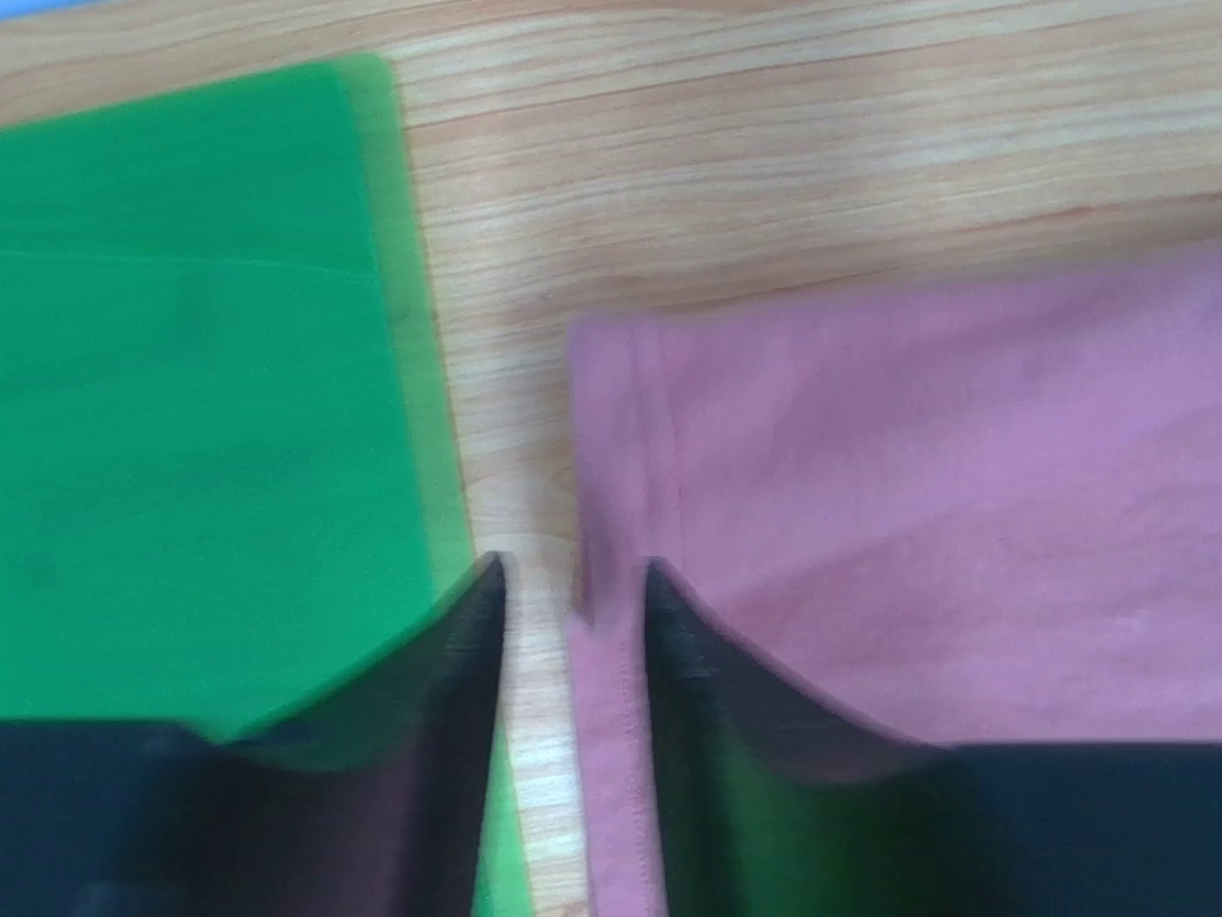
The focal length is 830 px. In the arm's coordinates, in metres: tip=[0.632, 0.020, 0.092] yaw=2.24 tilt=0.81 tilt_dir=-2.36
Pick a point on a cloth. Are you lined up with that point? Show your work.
Cloth: pixel (1004, 492)
Going straight down, the gripper lands at: (606, 522)
Offset right in the picture: about 0.099 m
Offset up in the picture: about 0.009 m
Picture right, in the arm's axes = (cos(yaw), sin(yaw)) = (cos(2.24), sin(2.24)) = (-0.620, 0.784)
Picture up, in the arm's axes = (-sin(yaw), cos(yaw)) = (-0.784, -0.620)
Move = offset right * picture right + offset up * picture up = 0.099 * (-0.620, 0.784) + 0.009 * (-0.784, -0.620) = (-0.068, 0.072) m
Target = tip + move = (0.632, 0.020) + (-0.068, 0.072) = (0.564, 0.092) m
Length of the move = sqrt((-0.068)^2 + 0.072^2) = 0.099 m
Lined up (within 0.02 m)? 0.099 >= 0.02, so no
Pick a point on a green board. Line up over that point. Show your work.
Green board: pixel (111, 504)
Going straight down, the gripper lands at: (606, 522)
Offset right in the picture: about -0.140 m
Offset up in the picture: about 0.001 m
Picture right, in the arm's axes = (cos(yaw), sin(yaw)) = (cos(2.24), sin(2.24)) = (-0.620, 0.784)
Picture up, in the arm's axes = (-sin(yaw), cos(yaw)) = (-0.784, -0.620)
Move = offset right * picture right + offset up * picture up = -0.140 * (-0.620, 0.784) + 0.001 * (-0.784, -0.620) = (0.086, -0.110) m
Target = tip + move = (0.632, 0.020) + (0.086, -0.110) = (0.718, -0.090) m
Length of the move = sqrt(0.086^2 + (-0.110)^2) = 0.140 m
Already lined up (within 0.02 m)? 0.140 >= 0.02, so no
